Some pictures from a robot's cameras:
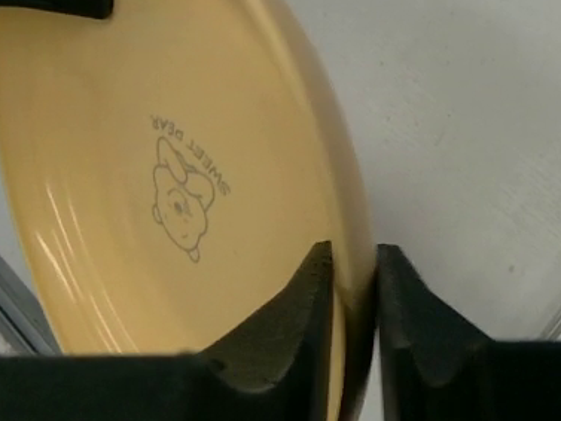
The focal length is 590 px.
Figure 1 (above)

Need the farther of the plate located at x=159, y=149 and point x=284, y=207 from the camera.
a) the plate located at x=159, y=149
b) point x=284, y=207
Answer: a
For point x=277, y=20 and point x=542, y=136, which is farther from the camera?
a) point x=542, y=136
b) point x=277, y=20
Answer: a
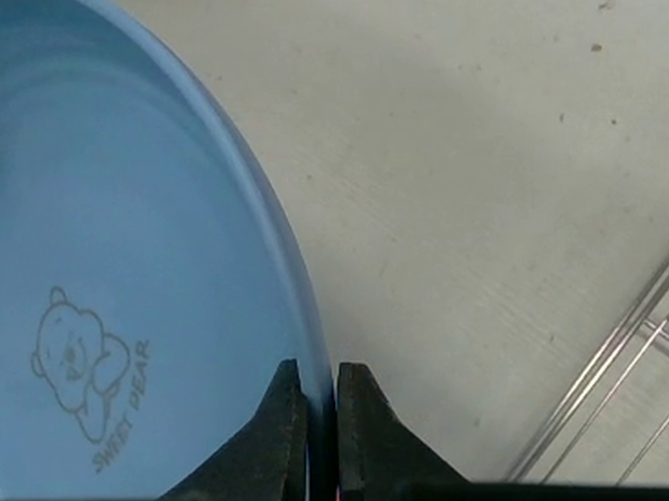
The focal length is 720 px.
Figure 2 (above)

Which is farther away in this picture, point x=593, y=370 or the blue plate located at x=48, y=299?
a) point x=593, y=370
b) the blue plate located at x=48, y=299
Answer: a
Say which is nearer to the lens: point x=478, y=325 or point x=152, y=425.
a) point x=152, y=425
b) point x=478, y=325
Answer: a
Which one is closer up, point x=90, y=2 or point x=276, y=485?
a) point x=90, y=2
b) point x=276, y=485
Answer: b
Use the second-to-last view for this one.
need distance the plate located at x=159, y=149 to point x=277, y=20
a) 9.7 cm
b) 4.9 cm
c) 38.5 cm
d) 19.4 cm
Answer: a
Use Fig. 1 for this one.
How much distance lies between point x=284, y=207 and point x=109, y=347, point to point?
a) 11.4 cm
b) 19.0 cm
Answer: a
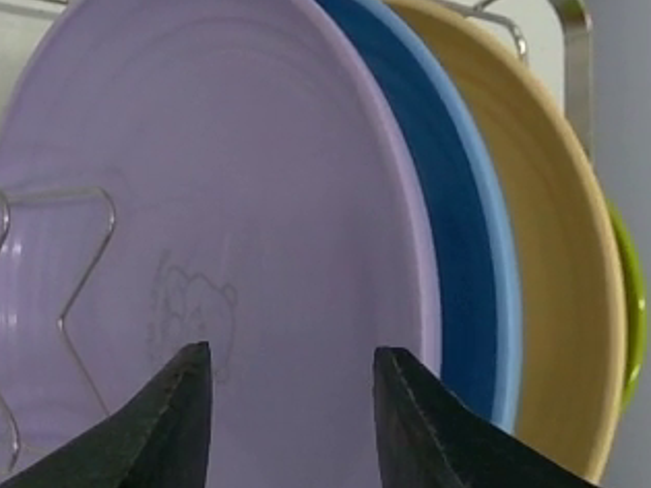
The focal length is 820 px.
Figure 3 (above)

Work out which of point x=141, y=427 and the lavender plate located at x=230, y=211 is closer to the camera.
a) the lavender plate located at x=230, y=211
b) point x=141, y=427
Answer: b
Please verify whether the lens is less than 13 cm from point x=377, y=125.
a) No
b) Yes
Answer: a
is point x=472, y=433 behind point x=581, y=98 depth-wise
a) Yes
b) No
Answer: b
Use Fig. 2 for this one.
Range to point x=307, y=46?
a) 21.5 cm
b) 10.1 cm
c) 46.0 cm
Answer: c
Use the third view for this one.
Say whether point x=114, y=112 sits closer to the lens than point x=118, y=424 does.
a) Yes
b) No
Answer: b
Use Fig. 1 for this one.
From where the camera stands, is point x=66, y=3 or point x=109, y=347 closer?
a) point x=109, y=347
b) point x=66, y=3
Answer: b
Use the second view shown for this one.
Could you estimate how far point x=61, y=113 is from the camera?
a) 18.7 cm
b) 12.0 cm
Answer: a
